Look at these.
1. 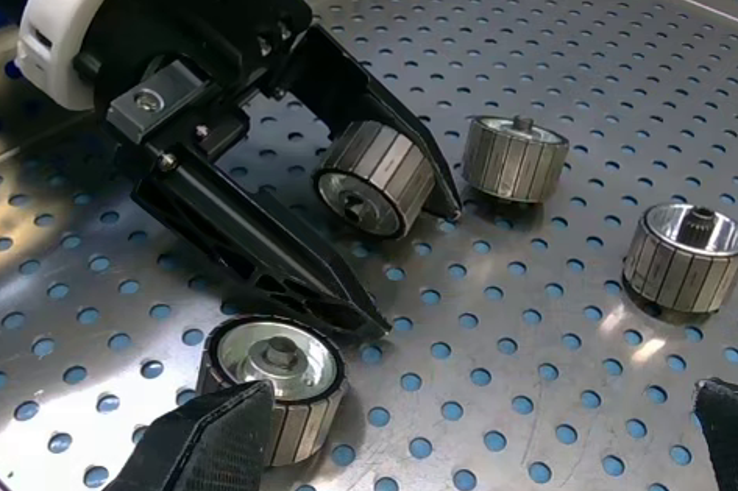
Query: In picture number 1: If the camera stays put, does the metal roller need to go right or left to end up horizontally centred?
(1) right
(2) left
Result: (2)
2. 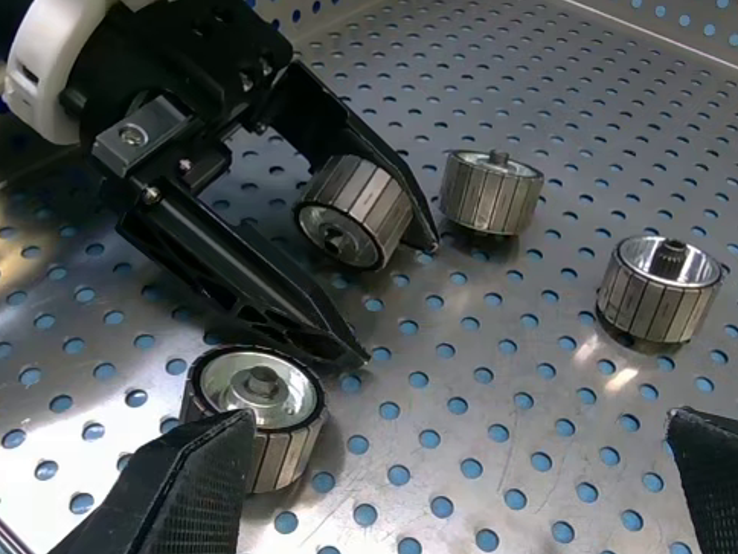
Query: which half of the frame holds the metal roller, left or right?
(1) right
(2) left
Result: (1)
